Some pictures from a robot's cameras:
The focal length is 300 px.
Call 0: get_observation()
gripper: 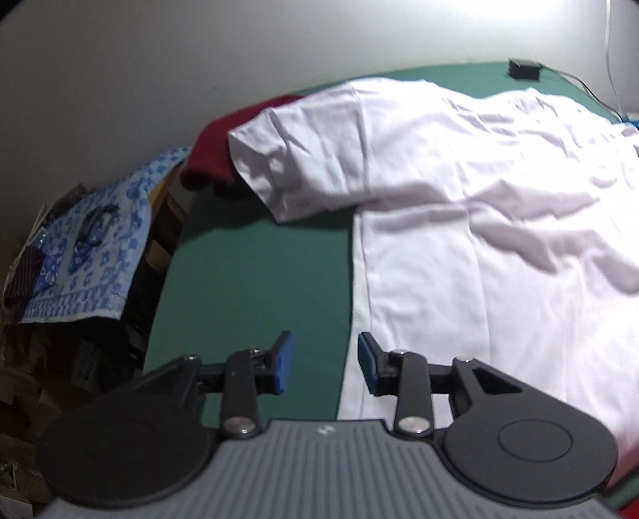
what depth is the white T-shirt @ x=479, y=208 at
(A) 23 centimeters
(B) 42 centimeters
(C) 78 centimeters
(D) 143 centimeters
(A) 23 centimeters
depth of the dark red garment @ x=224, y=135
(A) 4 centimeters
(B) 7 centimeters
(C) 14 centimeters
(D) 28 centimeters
(D) 28 centimeters
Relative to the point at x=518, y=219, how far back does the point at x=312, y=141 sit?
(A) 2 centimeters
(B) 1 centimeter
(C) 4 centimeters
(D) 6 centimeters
(D) 6 centimeters
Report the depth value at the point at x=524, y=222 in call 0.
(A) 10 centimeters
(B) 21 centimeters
(B) 21 centimeters
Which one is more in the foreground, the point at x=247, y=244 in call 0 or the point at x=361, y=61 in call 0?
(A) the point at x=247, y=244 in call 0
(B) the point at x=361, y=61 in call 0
(A) the point at x=247, y=244 in call 0
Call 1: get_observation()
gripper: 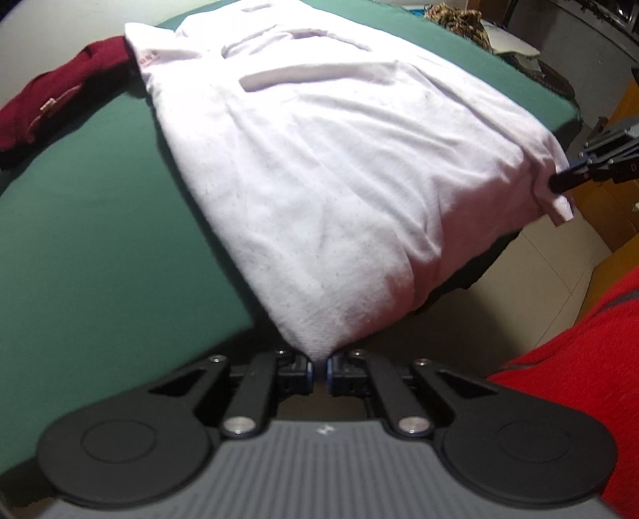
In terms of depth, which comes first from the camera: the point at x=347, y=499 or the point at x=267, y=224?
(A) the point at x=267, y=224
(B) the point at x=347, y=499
(B) the point at x=347, y=499
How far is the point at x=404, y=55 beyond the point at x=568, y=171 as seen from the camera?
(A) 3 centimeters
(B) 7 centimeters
(B) 7 centimeters
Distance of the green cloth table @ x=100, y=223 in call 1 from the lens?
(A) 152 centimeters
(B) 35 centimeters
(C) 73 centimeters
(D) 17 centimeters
(D) 17 centimeters
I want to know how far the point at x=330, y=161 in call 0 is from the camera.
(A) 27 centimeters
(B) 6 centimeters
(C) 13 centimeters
(A) 27 centimeters
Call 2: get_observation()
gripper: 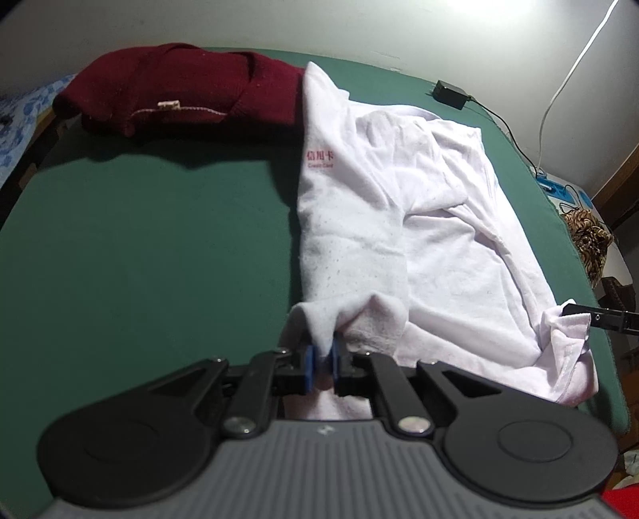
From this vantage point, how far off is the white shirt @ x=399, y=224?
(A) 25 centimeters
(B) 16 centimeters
(A) 25 centimeters
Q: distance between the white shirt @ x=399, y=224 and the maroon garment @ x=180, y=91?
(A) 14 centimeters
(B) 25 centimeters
(B) 25 centimeters
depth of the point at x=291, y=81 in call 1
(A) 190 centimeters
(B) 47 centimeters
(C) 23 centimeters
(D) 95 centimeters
(C) 23 centimeters
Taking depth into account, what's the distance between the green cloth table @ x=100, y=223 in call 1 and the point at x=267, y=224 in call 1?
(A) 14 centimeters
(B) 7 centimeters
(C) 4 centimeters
(A) 14 centimeters
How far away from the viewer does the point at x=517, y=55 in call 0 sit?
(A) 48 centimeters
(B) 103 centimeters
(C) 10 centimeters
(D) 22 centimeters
(A) 48 centimeters
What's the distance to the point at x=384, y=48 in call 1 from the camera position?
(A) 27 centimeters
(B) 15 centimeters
(A) 27 centimeters
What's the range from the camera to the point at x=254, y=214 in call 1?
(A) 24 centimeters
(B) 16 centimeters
(B) 16 centimeters
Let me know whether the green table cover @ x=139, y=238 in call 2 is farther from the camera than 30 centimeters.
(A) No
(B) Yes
(A) No
